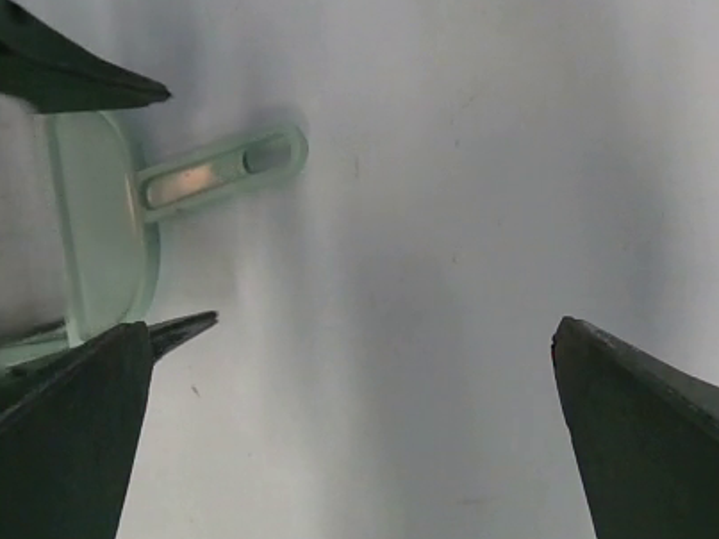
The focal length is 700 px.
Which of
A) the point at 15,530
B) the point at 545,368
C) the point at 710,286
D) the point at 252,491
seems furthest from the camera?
the point at 252,491

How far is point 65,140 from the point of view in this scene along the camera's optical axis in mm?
314

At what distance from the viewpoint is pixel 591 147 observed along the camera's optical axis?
228 millimetres

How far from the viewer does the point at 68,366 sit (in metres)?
0.114

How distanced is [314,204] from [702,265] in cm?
13.7

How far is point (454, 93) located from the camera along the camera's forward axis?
248 millimetres

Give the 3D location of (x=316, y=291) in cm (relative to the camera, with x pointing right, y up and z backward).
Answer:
(-1.6, -0.9, -27.0)

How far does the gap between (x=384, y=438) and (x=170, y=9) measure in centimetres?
20.2

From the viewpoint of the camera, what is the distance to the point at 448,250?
0.814 feet

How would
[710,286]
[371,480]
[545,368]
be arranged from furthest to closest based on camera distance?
[371,480]
[545,368]
[710,286]

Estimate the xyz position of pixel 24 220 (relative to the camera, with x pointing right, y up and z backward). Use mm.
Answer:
(-57, 8, -117)

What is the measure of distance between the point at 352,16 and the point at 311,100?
0.116 ft

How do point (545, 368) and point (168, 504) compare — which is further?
point (168, 504)

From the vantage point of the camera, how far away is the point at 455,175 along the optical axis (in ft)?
0.811

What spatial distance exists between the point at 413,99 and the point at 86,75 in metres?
0.112

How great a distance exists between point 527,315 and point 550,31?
0.096 m

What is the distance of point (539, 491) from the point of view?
0.235 m

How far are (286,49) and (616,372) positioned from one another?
0.671 ft

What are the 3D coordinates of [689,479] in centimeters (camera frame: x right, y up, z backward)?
(4.3, -2.7, -9.0)

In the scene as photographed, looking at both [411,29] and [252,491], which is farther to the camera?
[252,491]

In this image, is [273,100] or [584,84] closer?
[584,84]

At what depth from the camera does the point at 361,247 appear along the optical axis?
0.262 m

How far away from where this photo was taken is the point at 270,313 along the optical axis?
0.278 meters
